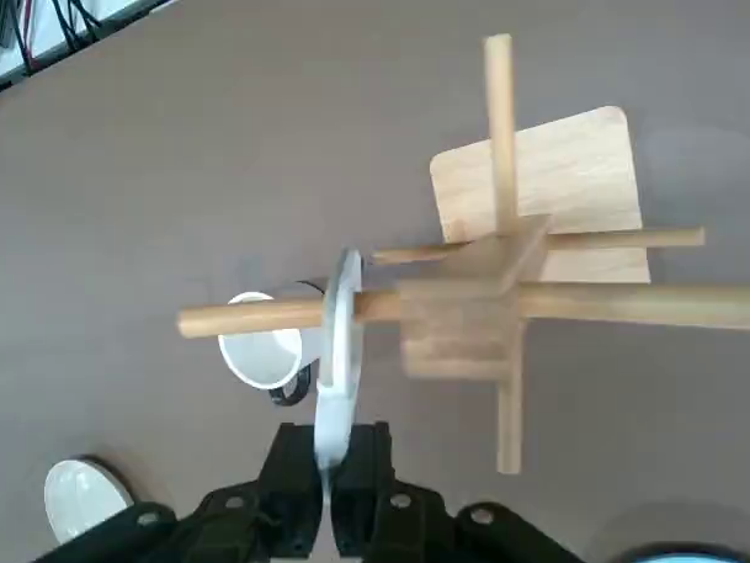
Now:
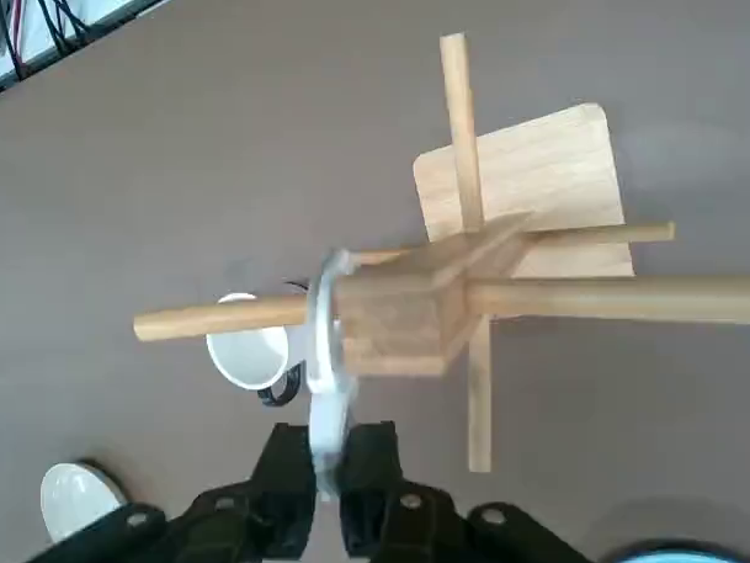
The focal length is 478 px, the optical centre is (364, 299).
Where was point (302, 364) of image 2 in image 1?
[313, 364]
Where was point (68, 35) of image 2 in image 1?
[79, 30]
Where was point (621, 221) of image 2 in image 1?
[639, 225]
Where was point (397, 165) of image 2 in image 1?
[413, 166]
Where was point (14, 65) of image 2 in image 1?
[23, 60]
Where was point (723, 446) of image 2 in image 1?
[737, 450]
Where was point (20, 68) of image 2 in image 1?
[29, 62]
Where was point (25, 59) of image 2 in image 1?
[34, 54]
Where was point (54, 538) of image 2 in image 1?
[59, 536]
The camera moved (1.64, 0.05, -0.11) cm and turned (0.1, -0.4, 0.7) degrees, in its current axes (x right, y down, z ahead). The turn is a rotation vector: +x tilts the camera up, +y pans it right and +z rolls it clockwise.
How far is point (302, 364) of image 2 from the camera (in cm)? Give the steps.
Match in image 1: (313, 364)
Lens distortion: small
With the camera's turn undone = (313, 364) rotated by (-0.1, 0.4, -0.7) degrees = (317, 365)
Disparity in x = 317 - 302 = 15 px
Pixels from centre = 317 - 364 = -47 px
Depth = (focal length × move right - pixels from centre × move ahead) / disparity = (478 × 1.64 - (-47) × (-0.11)) / 15 = (783.92 - 5.17) / 15 = 778.75 / 15 = 51.9 cm
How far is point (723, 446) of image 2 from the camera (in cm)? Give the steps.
Match in image 1: (737, 450)
Lens distortion: small
With the camera's turn undone = (737, 450) rotated by (-0.1, 0.4, -0.7) degrees = (744, 447)
Disparity in x = 744 - 723 = 21 px
Pixels from centre = 744 - 364 = 380 px
Depth = (focal length × move right - pixels from centre × move ahead) / disparity = (478 × 1.64 - 380 × (-0.11)) / 21 = (783.92 - (-41.8)) / 21 = 825.72 / 21 = 39.3 cm
